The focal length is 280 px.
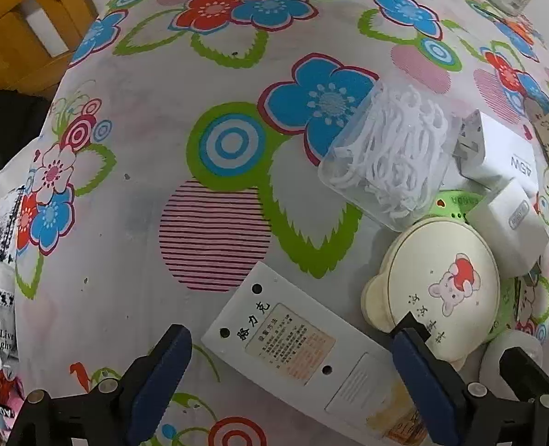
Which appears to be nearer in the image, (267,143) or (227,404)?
(227,404)

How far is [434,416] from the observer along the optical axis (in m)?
0.062

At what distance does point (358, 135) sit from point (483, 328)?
12.3 cm

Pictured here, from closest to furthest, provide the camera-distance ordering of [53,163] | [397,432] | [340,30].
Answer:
[397,432]
[53,163]
[340,30]

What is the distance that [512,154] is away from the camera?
13.3cm

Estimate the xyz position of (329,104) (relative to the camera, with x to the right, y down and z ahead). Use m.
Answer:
(0.033, -0.074, 0.163)

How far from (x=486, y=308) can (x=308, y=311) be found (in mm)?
98

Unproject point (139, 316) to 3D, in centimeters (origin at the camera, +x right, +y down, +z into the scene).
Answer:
(-6.9, 4.5, 12.6)

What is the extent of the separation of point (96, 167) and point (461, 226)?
0.211 m

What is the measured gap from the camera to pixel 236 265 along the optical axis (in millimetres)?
135

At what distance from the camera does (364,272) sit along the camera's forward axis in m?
0.136

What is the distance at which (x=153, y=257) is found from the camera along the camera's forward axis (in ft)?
0.442

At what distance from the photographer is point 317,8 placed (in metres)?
0.195

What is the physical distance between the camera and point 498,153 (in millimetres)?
132

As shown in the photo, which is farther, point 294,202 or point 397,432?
point 294,202

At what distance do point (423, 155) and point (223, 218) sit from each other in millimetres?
110

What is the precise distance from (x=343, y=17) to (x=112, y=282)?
0.857 ft

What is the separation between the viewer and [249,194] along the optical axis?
14.5cm

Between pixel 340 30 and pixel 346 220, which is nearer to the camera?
pixel 346 220

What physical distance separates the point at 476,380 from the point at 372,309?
96mm

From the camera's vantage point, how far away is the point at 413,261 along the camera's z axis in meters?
0.121

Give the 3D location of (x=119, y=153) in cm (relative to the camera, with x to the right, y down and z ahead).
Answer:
(-9.4, -4.4, 15.0)

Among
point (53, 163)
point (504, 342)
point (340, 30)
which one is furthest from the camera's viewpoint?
point (340, 30)
